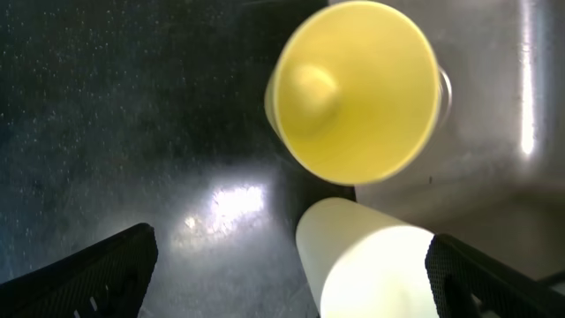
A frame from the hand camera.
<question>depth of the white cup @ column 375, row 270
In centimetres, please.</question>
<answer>13.9 centimetres</answer>
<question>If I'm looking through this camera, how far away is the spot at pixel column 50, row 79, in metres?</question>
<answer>0.165 metres</answer>
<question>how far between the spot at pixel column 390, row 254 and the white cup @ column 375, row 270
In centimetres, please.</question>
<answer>1.1 centimetres</answer>
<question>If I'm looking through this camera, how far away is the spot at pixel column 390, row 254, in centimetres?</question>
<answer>13.7 centimetres</answer>
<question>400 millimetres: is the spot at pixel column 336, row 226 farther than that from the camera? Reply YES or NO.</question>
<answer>NO</answer>
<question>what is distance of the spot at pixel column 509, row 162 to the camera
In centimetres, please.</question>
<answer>47.0 centimetres</answer>
